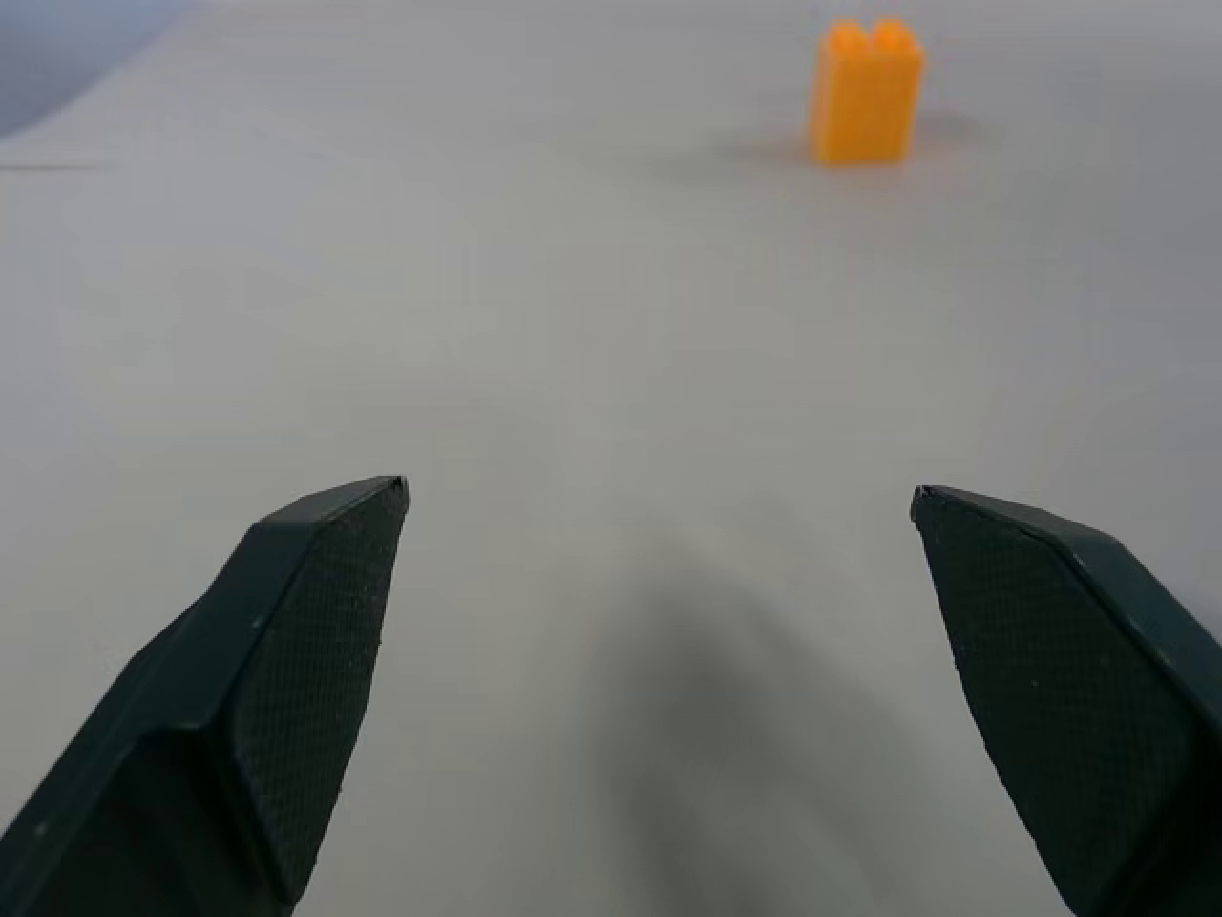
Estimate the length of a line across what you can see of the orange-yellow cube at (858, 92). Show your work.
Physical size ≈ 3.7 cm
Edge pixels: (812, 88), (916, 98)
Size in pixels = √((916 − 812)² + (98 − 88)²) = 104 px
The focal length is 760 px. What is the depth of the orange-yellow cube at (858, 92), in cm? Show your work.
Depth = focal length × physical size / size in pixels = 760 × 3.7 / 104 = 27.0 cm
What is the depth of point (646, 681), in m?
0.123
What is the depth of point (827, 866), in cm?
10.1
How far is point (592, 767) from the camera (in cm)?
11.2
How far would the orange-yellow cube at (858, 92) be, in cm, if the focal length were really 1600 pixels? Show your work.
Depth = focal length × physical size / size in pixels = 1600 × 3.7 / 104 = 56.9 cm
